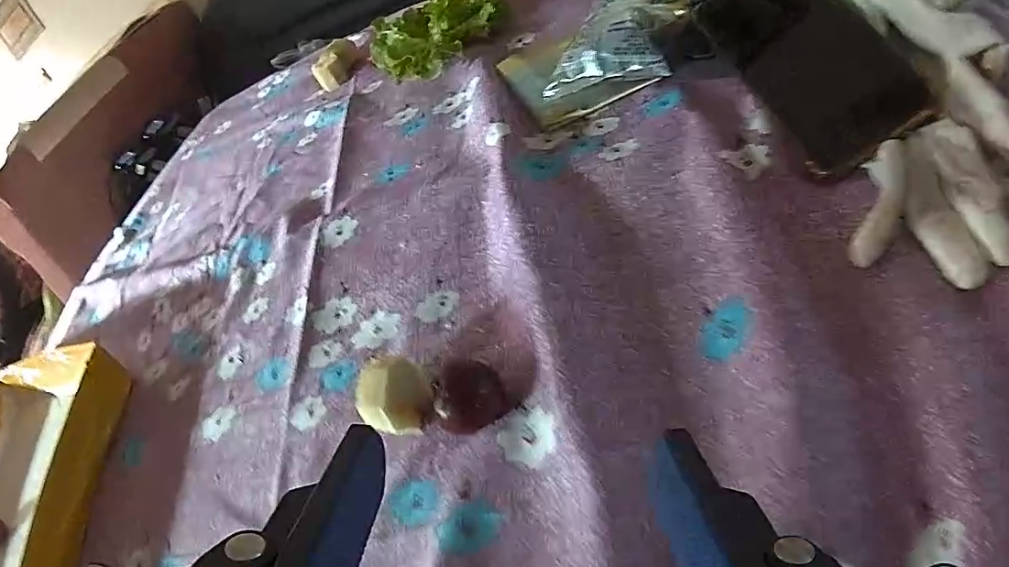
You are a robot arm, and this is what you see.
**Ranked by vertical place in the image, with rank 1 nearest the top edge, which of the dark phone at pixel (841, 91) or the dark fruit at pixel (469, 393) has the lower-numbered rank?
(A) the dark phone
(B) the dark fruit**
A

**Were the dark phone at pixel (841, 91) and the dark fruit at pixel (469, 393) swapped, would the camera then see the dark phone at pixel (841, 91) to the left or right of the dark fruit at pixel (469, 393)?
(A) right
(B) left**
B

**If you cut the picture in two and binned the half with the dark phone at pixel (841, 91), which half, left or right, did you bin?
(A) right
(B) left**
A

